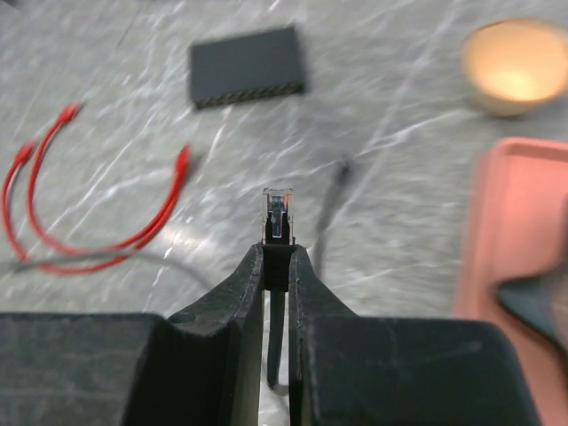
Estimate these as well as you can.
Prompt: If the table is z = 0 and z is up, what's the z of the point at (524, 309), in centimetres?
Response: 5.4 cm

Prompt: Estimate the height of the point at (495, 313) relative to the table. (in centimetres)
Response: 2.8 cm

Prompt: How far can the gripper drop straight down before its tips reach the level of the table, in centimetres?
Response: 24.5 cm

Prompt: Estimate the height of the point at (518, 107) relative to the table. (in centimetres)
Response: 4.8 cm

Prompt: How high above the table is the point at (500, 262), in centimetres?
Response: 1.8 cm

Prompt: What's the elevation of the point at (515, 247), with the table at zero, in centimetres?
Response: 1.7 cm

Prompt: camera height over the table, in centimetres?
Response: 39.0 cm

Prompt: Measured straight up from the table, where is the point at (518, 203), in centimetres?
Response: 1.7 cm

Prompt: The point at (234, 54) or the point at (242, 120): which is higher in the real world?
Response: the point at (234, 54)

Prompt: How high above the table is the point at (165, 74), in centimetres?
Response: 0.0 cm

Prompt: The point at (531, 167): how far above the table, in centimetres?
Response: 1.8 cm

